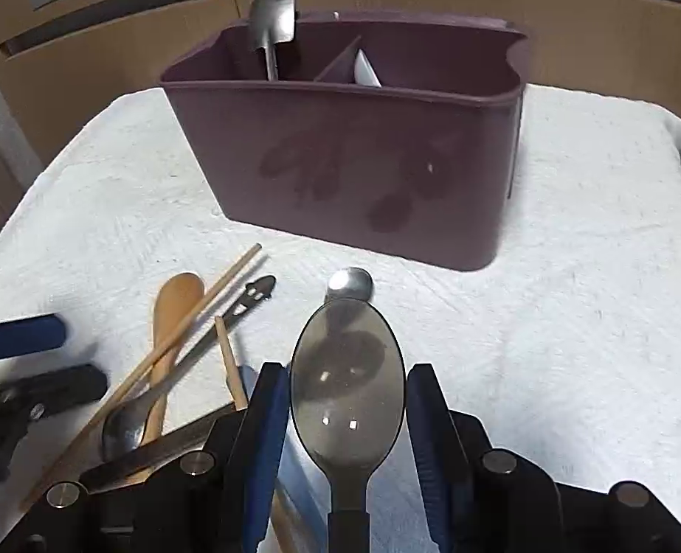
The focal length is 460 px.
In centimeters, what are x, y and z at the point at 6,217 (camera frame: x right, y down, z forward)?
(-57.4, -9.4, 62.1)

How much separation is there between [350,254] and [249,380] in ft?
0.297

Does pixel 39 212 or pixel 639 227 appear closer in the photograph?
pixel 639 227

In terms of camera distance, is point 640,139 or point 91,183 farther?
point 91,183

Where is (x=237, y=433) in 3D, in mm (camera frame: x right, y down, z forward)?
(-21, 33, 89)

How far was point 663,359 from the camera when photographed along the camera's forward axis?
17.7cm

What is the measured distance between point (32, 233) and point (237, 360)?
0.249 meters

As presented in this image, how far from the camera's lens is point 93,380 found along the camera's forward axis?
0.174 meters

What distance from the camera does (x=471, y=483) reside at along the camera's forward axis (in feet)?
0.240

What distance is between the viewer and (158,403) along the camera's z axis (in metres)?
0.210

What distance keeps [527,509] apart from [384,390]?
0.057m

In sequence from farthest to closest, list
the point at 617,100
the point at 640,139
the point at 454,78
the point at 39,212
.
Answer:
the point at 39,212
the point at 617,100
the point at 640,139
the point at 454,78

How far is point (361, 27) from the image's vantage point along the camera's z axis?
222 millimetres

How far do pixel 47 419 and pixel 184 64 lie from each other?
22.0 cm

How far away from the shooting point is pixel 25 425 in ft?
0.456

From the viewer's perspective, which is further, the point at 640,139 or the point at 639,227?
the point at 640,139

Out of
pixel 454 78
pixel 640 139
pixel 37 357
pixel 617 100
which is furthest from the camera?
pixel 617 100

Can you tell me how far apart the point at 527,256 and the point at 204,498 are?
0.209m

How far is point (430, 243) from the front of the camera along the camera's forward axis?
227 millimetres

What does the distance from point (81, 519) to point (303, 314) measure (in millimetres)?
177

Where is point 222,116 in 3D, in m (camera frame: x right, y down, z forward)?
(-0.060, -0.080, 0.213)

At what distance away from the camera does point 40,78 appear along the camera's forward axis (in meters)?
0.507

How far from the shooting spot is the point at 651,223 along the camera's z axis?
22.8 cm
